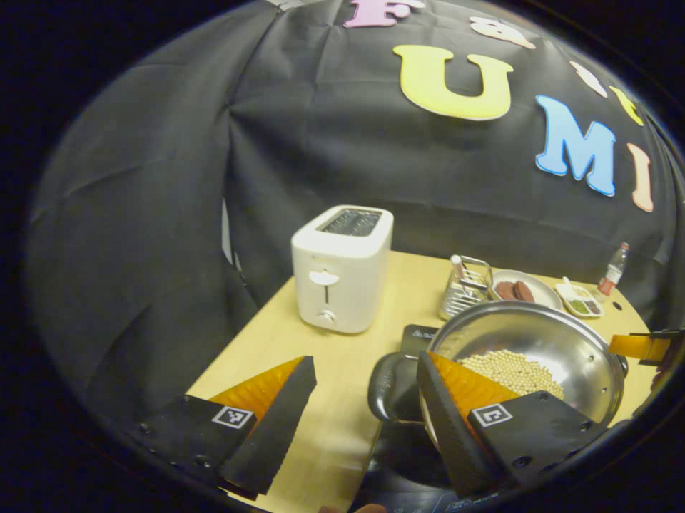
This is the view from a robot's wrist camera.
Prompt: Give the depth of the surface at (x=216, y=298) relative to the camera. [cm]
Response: approx. 59.9 cm

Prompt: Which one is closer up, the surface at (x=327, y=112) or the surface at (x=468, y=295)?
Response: the surface at (x=468, y=295)

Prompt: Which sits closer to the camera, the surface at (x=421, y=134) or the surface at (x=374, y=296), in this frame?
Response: the surface at (x=374, y=296)

